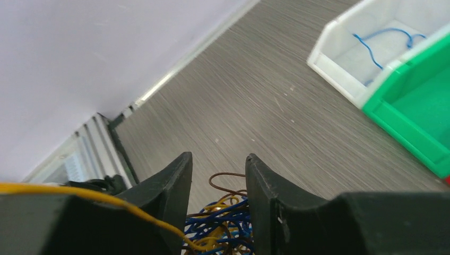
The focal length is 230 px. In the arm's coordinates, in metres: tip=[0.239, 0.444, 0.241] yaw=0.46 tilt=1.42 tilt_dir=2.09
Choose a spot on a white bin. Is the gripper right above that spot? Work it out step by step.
White bin: pixel (429, 23)
Spot straight below the gripper: (276, 217)
Gap right in the image ≈ 0.267 m
Gap up in the image ≈ 0.254 m
Image right, in the arm's axes = (cos(yaw), sin(yaw)) = (cos(0.46), sin(0.46)) = (0.896, 0.444)
Image up, in the arm's axes = (-sin(yaw), cos(yaw)) = (-0.444, 0.896)
Move = gap right * image right + gap up * image up = 0.267 * (0.896, 0.444) + 0.254 * (-0.444, 0.896) = (0.126, 0.346) m
New position = tip + move = (0.239, 0.444) + (0.126, 0.346) = (0.365, 0.790) m
Length of the move = sqrt(0.126^2 + 0.346^2) = 0.368 m
Lined up (within 0.02 m)? 0.368 >= 0.02, so no
